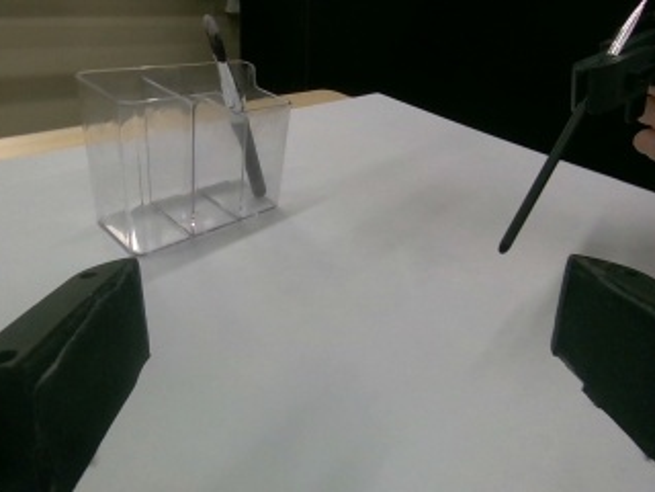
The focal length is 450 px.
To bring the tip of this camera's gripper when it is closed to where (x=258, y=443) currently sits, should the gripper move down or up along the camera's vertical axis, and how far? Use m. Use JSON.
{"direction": "down", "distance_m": 0.078}

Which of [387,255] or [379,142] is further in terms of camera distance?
[379,142]

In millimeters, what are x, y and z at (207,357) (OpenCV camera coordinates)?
(-61, 57, 222)

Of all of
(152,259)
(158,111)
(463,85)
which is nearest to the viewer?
(158,111)

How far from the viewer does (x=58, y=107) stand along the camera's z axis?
4.408ft

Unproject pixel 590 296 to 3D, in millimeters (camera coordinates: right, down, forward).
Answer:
(48, 9, 83)

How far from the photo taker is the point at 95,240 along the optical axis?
11.16 inches

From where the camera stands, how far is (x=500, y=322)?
286 mm

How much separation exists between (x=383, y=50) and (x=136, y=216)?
3.787 ft

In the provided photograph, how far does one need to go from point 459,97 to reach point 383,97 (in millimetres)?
507

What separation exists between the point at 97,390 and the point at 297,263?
0.234m

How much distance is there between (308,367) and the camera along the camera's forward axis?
0.752 feet

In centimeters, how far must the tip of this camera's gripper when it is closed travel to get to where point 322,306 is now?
15.9

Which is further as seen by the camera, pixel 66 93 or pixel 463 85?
pixel 66 93

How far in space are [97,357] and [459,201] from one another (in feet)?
1.292

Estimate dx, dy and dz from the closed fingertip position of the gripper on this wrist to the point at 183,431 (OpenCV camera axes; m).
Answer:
(-0.066, 0.072, 0.073)

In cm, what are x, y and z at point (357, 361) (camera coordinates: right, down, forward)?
(1.6, 6.2, 23.9)

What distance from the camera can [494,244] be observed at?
369 mm

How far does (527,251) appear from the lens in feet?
1.210

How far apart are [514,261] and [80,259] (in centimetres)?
30.9

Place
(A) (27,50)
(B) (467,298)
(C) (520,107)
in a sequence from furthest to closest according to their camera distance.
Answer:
(A) (27,50), (C) (520,107), (B) (467,298)

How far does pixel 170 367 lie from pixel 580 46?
3.204 feet

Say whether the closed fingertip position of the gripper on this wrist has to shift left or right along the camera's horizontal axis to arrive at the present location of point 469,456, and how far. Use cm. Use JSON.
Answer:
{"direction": "right", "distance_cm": 6.0}

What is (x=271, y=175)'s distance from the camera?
1.093ft

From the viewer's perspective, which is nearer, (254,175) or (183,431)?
(183,431)

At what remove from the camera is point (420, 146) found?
0.533 m

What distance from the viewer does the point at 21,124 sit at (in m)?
1.283
